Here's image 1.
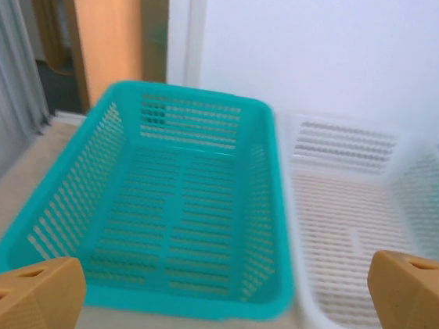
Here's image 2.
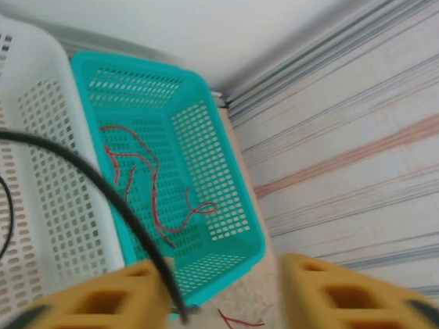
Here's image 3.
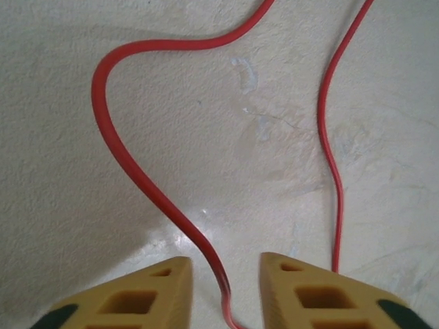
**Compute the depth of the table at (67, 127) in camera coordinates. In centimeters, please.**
8.5 cm

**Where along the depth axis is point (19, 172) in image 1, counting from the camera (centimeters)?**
46.7 cm

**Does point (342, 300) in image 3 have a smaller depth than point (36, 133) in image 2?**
Yes

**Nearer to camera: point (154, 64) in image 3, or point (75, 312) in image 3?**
Point (75, 312) in image 3

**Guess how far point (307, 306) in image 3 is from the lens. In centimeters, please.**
7.3 cm

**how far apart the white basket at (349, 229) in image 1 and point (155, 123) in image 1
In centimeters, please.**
35.4 cm

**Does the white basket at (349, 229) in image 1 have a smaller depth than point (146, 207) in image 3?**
No

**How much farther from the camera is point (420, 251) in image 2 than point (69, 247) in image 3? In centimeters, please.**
51.0 cm

